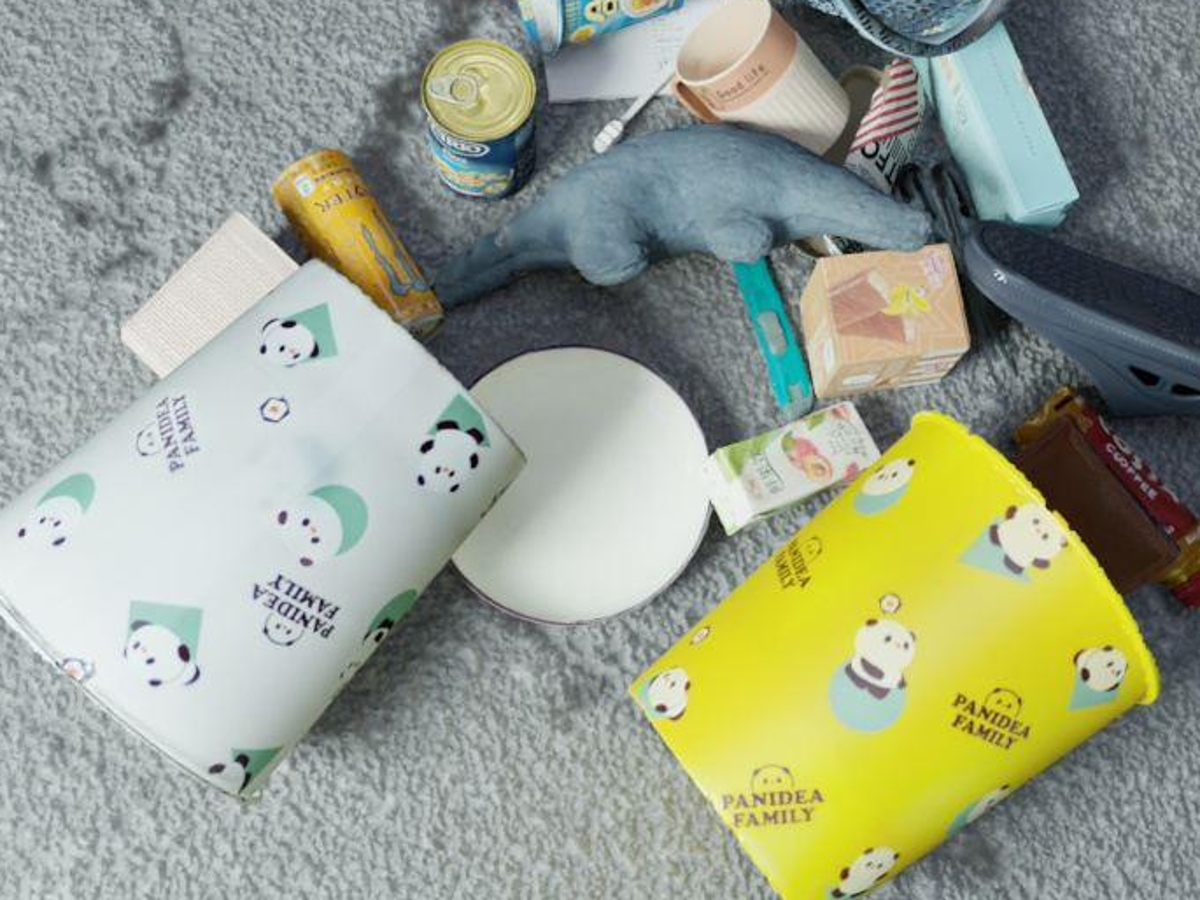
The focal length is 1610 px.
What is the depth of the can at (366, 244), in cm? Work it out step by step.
Opposite edges: (303, 158), (418, 338)
Actual span across the line of sight ≈ 14.7 cm
Span in pixels = √((418 − 303)² + (338 − 158)²) = 214 px
Depth = focal length × actual span ÷ span in pixels = 1610 × 14.7 ÷ 214 = 110.6 cm
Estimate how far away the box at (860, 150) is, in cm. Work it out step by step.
Opposite edges: (894, 59), (846, 253)
Actual span across the line of sight ≈ 14.7 cm
Span in pixels = √((894 − 846)² + (253 − 59)²) = 200 px
Depth = focal length × actual span ÷ span in pixels = 1610 × 14.7 ÷ 200 = 118.3 cm
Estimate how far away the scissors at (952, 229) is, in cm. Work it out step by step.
Opposite edges: (913, 161), (1001, 341)
Actual span across the line of sight ≈ 14.5 cm
Span in pixels = √((1001 − 913)² + (341 − 161)²) = 200 px
Depth = focal length × actual span ÷ span in pixels = 1610 × 14.5 ÷ 200 = 116.7 cm
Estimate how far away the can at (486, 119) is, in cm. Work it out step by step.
Opposite edges: (479, 39), (479, 198)
Actual span across the line of sight ≈ 11.1 cm
Span in pixels = 198 − 39 = 159 px
Depth = focal length × actual span ÷ span in pixels = 1610 × 11.1 ÷ 159 = 112.4 cm
